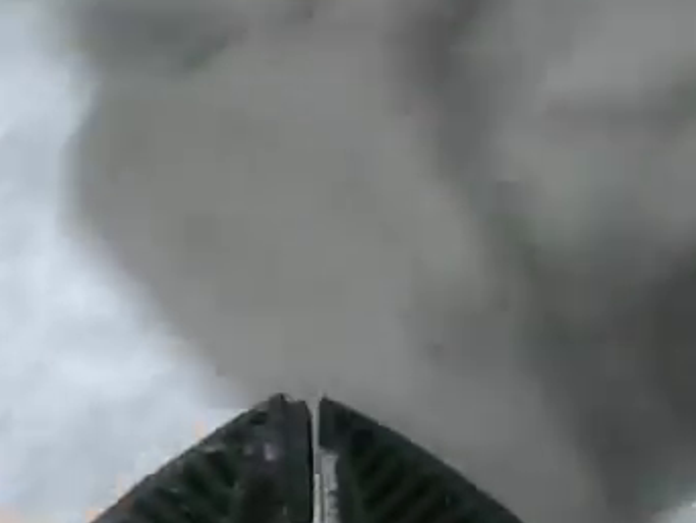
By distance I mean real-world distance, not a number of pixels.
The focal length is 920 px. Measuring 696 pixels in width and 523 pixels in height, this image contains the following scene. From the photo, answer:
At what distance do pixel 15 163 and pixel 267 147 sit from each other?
39mm

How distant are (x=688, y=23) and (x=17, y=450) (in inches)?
5.25

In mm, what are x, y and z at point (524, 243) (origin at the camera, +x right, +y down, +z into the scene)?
(28, -3, 147)

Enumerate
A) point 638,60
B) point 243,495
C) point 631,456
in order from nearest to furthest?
point 243,495
point 638,60
point 631,456

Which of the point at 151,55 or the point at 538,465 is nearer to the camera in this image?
the point at 151,55

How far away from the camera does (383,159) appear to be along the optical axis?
0.463 ft

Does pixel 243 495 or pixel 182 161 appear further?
pixel 182 161

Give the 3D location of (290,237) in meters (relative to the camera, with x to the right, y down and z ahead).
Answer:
(-0.009, -0.004, 0.147)

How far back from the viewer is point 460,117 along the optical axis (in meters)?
0.140

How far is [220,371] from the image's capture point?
0.519 ft

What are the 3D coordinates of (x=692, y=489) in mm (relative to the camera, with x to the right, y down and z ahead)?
(62, 41, 163)

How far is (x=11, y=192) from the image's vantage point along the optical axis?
147 millimetres

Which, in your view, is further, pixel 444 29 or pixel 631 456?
pixel 631 456

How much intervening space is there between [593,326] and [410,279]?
31 millimetres

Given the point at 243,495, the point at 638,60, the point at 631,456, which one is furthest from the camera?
the point at 631,456

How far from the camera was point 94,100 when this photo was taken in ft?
0.457

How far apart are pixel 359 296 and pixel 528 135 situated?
37mm

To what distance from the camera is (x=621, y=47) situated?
13.3 centimetres

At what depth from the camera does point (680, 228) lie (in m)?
0.143

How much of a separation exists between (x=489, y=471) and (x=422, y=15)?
8.0 cm

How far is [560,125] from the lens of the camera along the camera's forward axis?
14.0 cm

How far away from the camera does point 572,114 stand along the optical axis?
0.139 metres

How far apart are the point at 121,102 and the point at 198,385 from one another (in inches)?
1.97
